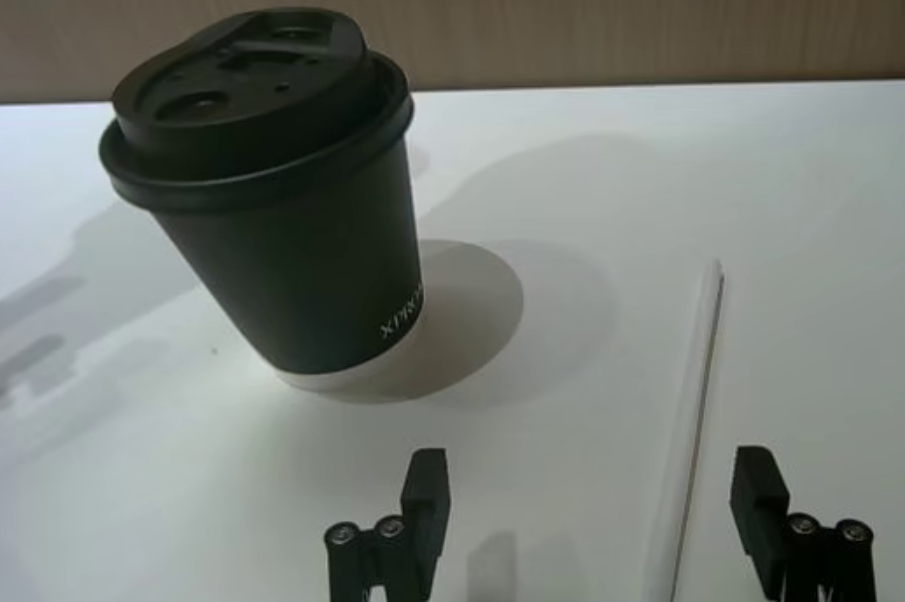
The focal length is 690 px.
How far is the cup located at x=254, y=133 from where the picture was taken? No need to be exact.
0.18m
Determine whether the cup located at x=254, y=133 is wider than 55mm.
yes
